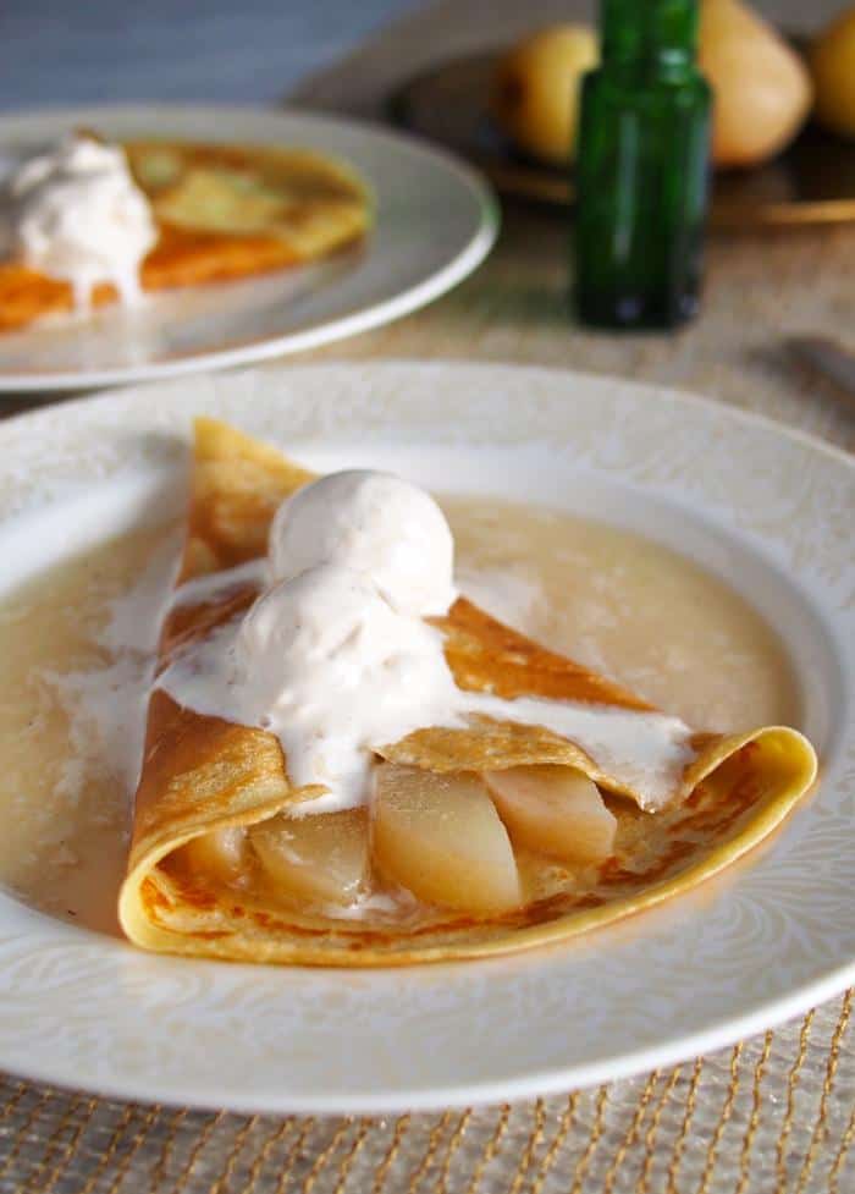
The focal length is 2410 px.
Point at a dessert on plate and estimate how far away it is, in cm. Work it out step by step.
Position in the image: (398, 746)
Edges: (159, 658), (726, 863)
Size in the image = √((726 - 159)² + (863 - 658)²) = 603 px
Physical size ≈ 15.6 cm
Depth = focal length · physical size / size in the image = 2410 · 15.6 / 603 = 62.3 cm
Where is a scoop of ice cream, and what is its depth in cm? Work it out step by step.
Position in the image: (335, 676)
Edges: (293, 578), (364, 796)
Size in the image = √((364 - 293)² + (796 - 578)²) = 229 px
Physical size ≈ 6.0 cm
Depth = focal length · physical size / size in the image = 2410 · 6.0 / 229 = 63.1 cm
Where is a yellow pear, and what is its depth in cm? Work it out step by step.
Position in the image: (544, 89)
Edges: (527, 152), (562, 25)
Size in the image = √((562 - 527)² + (152 - 25)²) = 132 px
Physical size ≈ 5.6 cm
Depth = focal length · physical size / size in the image = 2410 · 5.6 / 132 = 102.2 cm
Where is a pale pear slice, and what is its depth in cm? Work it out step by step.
Position in the image: (442, 840)
Edges: (375, 772), (514, 907)
Size in the image = √((514 - 375)² + (907 - 772)²) = 194 px
Physical size ≈ 4.8 cm
Depth = focal length · physical size / size in the image = 2410 · 4.8 / 194 = 59.6 cm
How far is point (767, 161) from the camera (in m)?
1.04
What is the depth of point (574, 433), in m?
0.81
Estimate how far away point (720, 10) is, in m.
1.03
